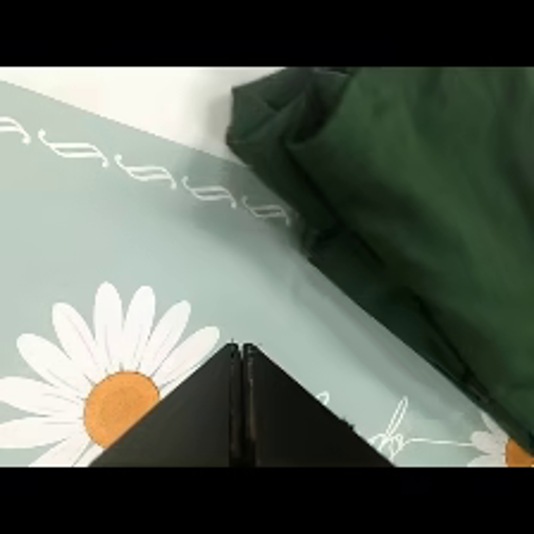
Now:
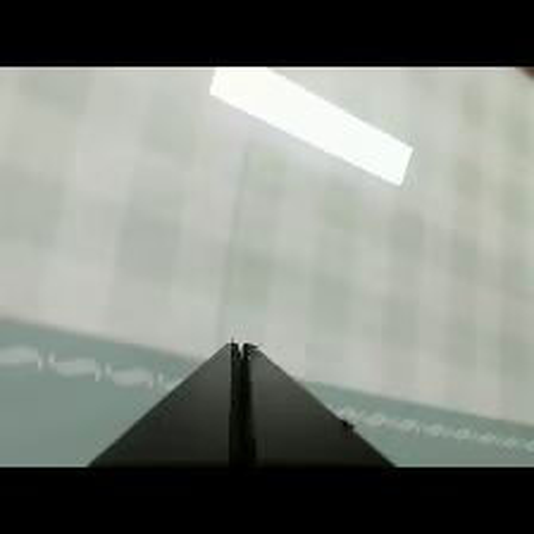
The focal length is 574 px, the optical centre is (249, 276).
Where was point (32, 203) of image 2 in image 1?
out of view
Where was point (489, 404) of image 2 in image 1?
out of view
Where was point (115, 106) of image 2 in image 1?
out of view
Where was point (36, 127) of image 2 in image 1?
out of view
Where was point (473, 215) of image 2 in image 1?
out of view
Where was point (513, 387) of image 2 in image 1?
out of view
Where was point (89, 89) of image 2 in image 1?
out of view
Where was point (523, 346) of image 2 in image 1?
out of view
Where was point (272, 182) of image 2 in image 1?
out of view
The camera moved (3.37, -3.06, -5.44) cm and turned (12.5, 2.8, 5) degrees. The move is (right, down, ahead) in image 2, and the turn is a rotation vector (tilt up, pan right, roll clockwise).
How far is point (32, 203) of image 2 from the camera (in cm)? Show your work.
Match in image 1: out of view, so can't triangulate
Estimated depth ≈ 32.6 cm
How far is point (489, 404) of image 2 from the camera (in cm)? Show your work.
Match in image 1: out of view, so can't triangulate
Estimated depth ≈ 52.4 cm
